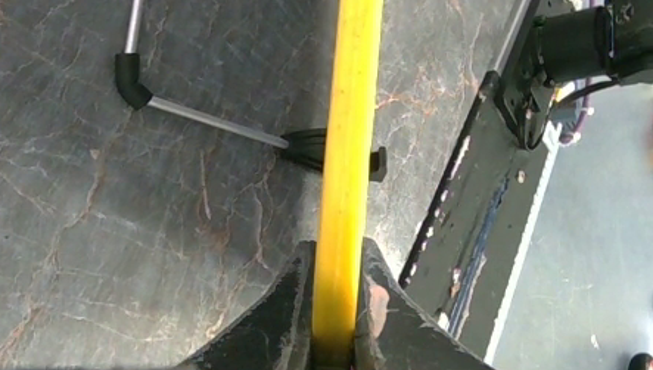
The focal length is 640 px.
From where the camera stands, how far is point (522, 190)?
56.1cm

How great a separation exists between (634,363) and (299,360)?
75.5 centimetres

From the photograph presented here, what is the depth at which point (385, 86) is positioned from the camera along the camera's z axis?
431 mm

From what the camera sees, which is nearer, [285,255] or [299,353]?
[299,353]

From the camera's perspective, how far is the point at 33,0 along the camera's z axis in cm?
26.3

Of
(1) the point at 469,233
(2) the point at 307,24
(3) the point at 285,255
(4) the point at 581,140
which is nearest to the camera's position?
(3) the point at 285,255

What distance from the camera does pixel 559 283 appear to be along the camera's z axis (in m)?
0.606

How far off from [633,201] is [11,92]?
72.5cm

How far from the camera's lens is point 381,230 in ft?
1.374

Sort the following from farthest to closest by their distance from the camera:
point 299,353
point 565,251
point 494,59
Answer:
point 565,251 > point 494,59 > point 299,353

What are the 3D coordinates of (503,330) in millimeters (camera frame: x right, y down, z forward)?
(145, 119, 521)

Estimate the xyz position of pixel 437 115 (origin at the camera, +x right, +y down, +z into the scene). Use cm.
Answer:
(8.3, -5.2, 47.4)

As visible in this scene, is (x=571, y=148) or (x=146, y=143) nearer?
(x=146, y=143)

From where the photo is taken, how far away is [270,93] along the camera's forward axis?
355 mm

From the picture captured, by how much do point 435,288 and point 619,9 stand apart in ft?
0.910

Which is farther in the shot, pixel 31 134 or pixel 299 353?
pixel 31 134

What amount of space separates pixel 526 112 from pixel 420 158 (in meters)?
0.161

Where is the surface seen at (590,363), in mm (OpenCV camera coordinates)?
(271, 183, 649)

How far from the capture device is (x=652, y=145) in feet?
2.784

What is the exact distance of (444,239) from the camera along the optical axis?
46.9cm

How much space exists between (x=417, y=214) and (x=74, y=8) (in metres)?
0.264

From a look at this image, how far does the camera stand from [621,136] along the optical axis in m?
0.759

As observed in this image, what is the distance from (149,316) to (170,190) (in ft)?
0.192
